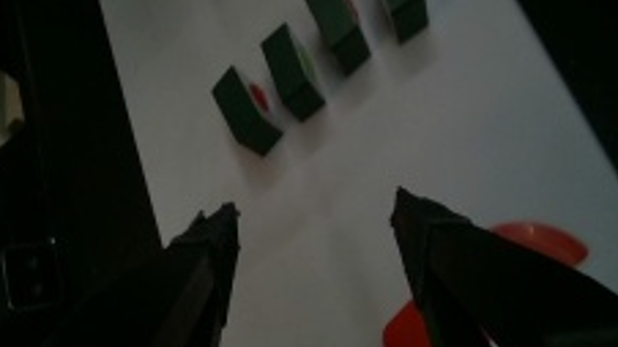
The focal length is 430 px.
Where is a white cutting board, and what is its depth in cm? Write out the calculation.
Location: (474, 116)
Edges: (162, 236), (530, 26)
Span in pixels = sqrt((530 - 162)**2 + (236 - 26)**2) = 424 px
Actual span ~ 27.7 cm
Depth = focal length * actual span / span in pixels = 430 * 27.7 / 424 = 28.1 cm
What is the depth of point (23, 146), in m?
0.42
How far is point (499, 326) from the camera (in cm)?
8.3
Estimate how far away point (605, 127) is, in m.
0.23
